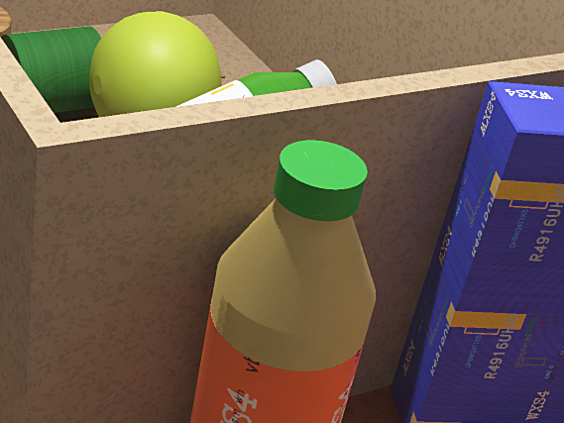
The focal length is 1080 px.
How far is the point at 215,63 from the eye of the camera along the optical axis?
62.4 centimetres

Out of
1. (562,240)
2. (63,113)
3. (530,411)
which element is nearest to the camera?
(562,240)

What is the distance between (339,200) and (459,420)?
0.178m

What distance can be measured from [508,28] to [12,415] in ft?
1.036

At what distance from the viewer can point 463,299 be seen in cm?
44.9

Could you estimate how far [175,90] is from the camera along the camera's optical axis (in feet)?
1.977

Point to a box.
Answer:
(533, 275)

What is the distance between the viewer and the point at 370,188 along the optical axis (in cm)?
43.9

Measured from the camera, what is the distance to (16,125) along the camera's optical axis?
1.178 feet

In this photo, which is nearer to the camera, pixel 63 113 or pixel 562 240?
pixel 562 240

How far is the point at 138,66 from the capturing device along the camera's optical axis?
59.9 cm

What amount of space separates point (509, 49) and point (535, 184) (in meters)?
0.166

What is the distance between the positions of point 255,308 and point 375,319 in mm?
132

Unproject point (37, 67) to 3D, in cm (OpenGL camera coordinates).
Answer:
(-14.6, 8.6, -63.9)

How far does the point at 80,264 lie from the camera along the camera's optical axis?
0.382 metres

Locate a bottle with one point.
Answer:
(287, 316)

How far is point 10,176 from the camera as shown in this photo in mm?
375

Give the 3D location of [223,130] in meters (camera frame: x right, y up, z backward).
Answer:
(-0.021, 0.029, -0.380)
